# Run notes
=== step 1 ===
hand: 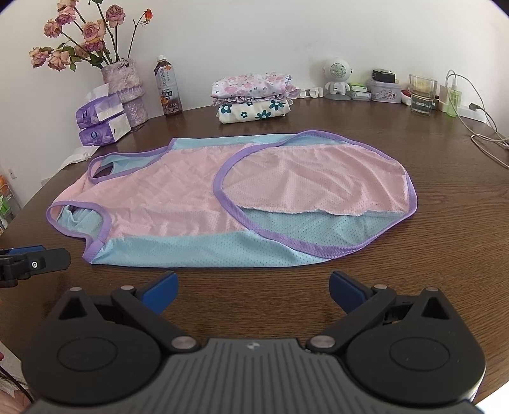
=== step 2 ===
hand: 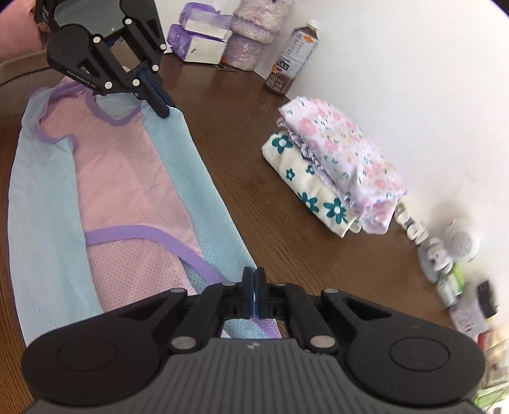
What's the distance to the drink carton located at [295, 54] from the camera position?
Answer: 43.7 cm
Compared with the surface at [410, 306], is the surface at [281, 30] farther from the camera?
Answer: Yes
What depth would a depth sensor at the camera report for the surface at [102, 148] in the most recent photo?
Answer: 21.5 cm
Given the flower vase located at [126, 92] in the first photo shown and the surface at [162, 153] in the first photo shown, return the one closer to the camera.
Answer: The surface at [162, 153] in the first photo shown
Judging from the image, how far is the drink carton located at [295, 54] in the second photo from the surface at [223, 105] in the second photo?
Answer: 22.9 cm
